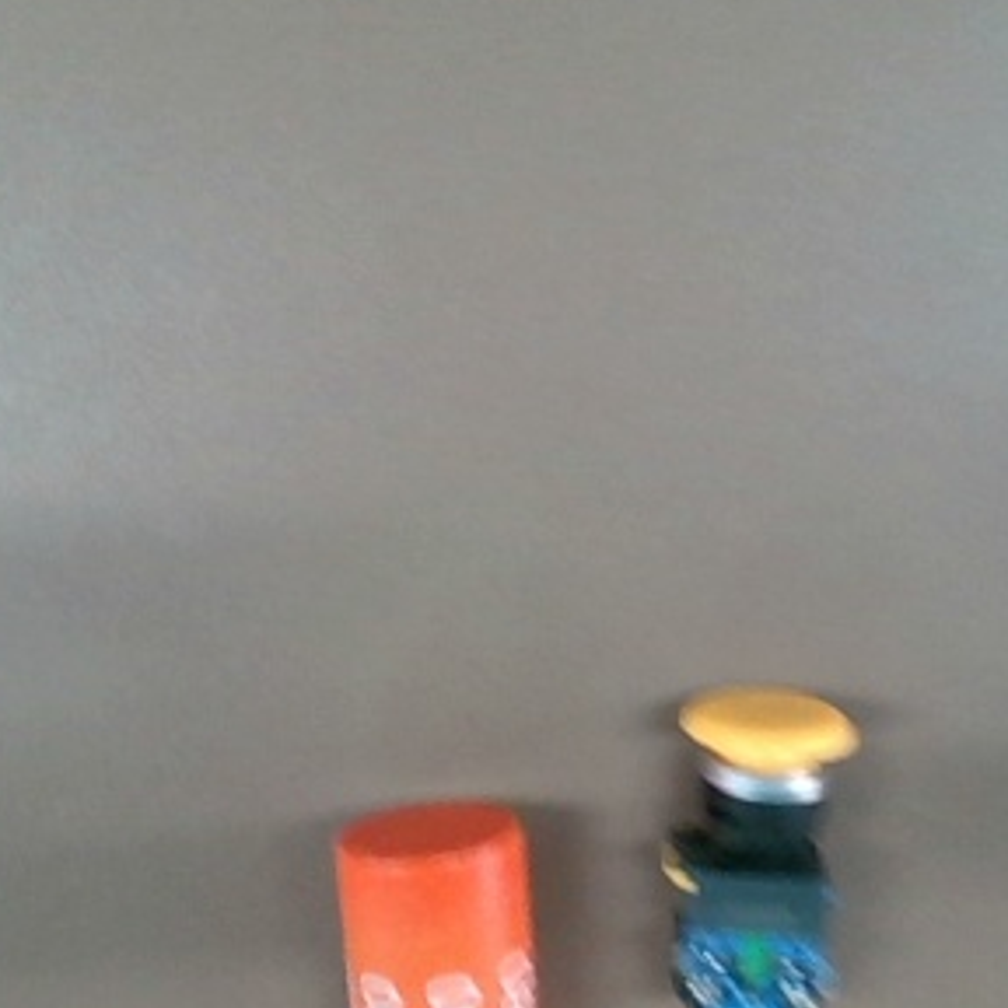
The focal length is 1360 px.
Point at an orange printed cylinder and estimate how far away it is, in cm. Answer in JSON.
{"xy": [439, 988], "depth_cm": 31.9}
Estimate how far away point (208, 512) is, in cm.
34.4
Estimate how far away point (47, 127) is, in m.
0.330
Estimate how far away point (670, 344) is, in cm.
32.4
